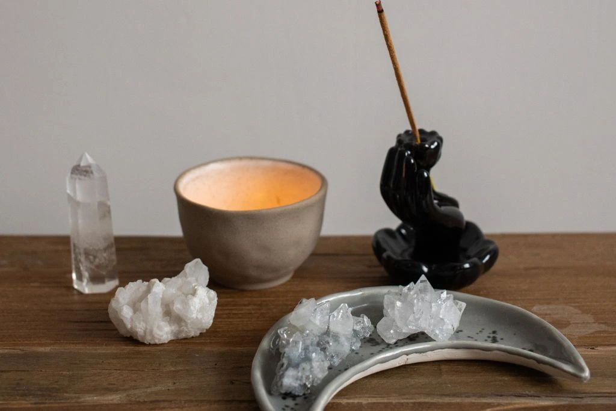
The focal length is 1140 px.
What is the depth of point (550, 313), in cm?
71.0
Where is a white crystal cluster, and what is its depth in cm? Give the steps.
Location: (165, 306)
Edges: (112, 321), (215, 292)
Size in the image = sqrt((215 - 112)^2 + (321 - 292)^2) = 107 px
Real size: about 6.4 cm
Distance = focal length * real size / size in the image = 1140 * 6.4 / 107 = 68.2 cm
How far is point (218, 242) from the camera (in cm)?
70.8
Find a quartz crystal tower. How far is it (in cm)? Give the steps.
Location: (91, 228)
Edges: (83, 153), (96, 292)
Size in the image = sqrt((96 - 83)^2 + (292 - 153)^2) = 140 px
Real size: about 9.0 cm
Distance = focal length * real size / size in the image = 1140 * 9.0 / 140 = 73.3 cm
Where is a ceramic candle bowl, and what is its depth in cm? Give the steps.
Location: (251, 217)
Edges: (179, 216), (322, 220)
Size in the image = sqrt((322 - 179)^2 + (220 - 216)^2) = 143 px
Real size: about 9.1 cm
Distance = focal length * real size / size in the image = 1140 * 9.1 / 143 = 72.5 cm
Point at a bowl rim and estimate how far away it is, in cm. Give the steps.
Location: (257, 210)
Edges: (173, 185), (327, 186)
Size in the image = sqrt((327 - 173)^2 + (186 - 185)^2) = 154 px
Real size: about 9.7 cm
Distance = focal length * real size / size in the image = 1140 * 9.7 / 154 = 71.8 cm
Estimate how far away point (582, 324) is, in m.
0.696
